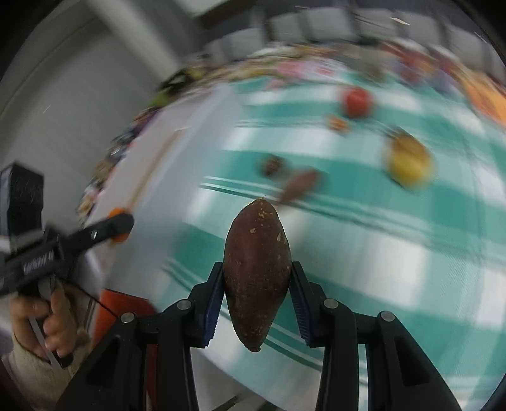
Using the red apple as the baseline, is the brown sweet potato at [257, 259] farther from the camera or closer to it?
closer
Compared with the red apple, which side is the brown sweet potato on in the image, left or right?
left
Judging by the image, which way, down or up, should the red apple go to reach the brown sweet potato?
down
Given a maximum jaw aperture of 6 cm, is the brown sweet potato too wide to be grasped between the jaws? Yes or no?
No.
